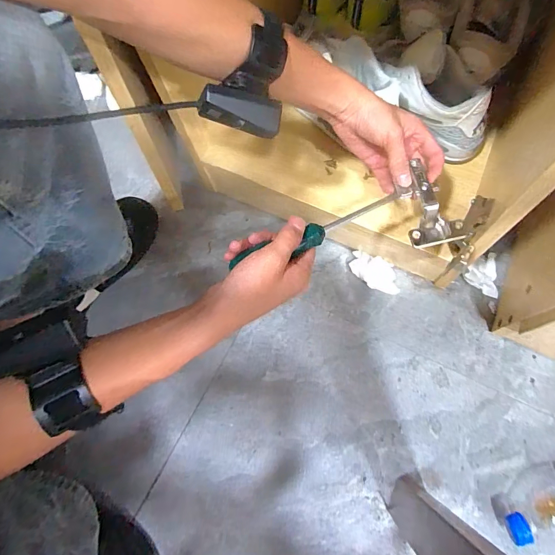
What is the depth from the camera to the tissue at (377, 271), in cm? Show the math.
Edges: (351, 257), (400, 289)
Physical span across the line of sight: about 9.0 cm
Apparent span = sqrt((400 - 351)^2 + (289 - 257)^2) = 59 px
Focal length: about 380 px
Depth = focal length * physical span / apparent span = 380 * 9.0 / 59 = 58.0 cm
